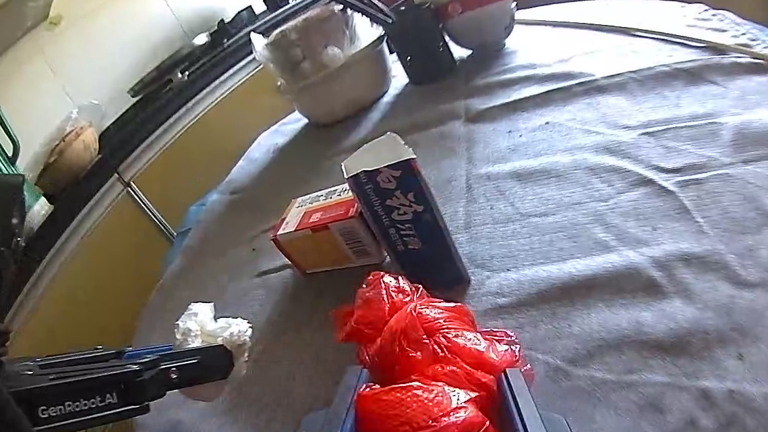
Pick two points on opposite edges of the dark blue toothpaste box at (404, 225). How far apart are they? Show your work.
Physical size ≈ 3.9 cm
Edge pixels: (379, 238), (438, 208)
Size in pixels = √((438 - 379)² + (238 - 208)²) = 66 px
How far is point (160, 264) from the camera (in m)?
0.599
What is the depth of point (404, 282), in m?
0.152
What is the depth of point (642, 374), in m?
0.175
